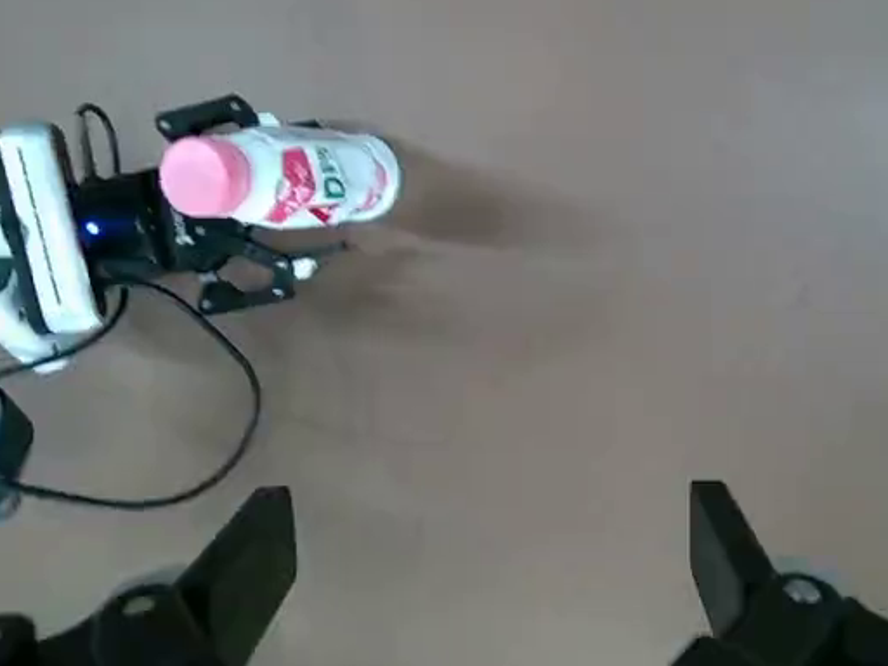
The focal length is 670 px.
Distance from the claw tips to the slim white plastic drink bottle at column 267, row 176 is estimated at 24.8cm.
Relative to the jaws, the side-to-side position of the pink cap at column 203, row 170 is 15.4cm left.
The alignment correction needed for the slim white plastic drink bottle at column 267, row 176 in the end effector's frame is 13.0cm left and 7.2cm up.
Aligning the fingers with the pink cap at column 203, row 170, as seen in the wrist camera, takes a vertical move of 7.4cm up.
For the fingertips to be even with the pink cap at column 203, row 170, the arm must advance 18.1cm.
